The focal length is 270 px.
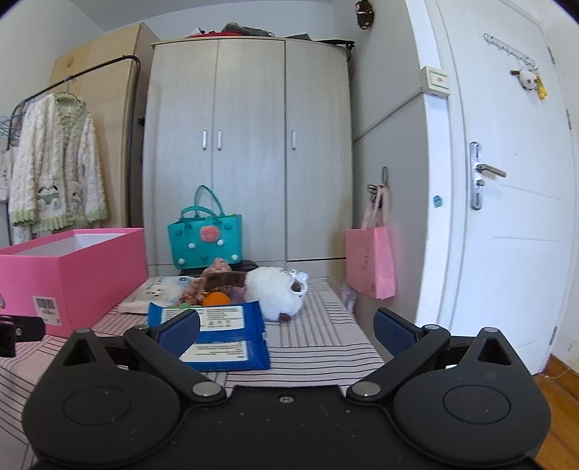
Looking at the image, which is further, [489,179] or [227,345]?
[489,179]

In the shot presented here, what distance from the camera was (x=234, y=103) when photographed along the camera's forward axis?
115.3 cm

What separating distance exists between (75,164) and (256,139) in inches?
35.86

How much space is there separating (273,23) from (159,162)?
1.199 metres

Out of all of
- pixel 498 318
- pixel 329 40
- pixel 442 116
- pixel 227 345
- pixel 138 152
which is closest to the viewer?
pixel 227 345

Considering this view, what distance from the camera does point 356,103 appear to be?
4.081 ft

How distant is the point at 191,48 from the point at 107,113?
58.4 cm

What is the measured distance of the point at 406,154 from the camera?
815 millimetres

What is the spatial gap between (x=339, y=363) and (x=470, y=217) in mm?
728

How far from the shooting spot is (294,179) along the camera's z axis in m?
1.274

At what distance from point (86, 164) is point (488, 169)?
1669 mm

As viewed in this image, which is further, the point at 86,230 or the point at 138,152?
the point at 138,152

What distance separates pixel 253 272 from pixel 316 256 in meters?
1.013

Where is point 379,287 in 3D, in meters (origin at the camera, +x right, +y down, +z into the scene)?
(0.334, 0.129, 0.917)

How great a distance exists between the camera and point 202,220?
1.053 meters

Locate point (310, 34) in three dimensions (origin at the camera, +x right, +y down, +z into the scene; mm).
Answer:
(163, -1399, 1323)

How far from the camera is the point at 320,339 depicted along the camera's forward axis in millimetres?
318

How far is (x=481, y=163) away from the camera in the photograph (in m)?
0.672

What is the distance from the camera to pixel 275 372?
24.8 cm

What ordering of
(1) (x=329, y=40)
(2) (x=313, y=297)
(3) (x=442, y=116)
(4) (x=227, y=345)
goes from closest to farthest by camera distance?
(4) (x=227, y=345) < (2) (x=313, y=297) < (3) (x=442, y=116) < (1) (x=329, y=40)

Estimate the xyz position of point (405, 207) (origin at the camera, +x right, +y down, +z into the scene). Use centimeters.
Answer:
(41.1, -14.9, 85.5)

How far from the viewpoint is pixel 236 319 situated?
0.926 ft

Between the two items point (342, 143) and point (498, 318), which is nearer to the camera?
point (498, 318)
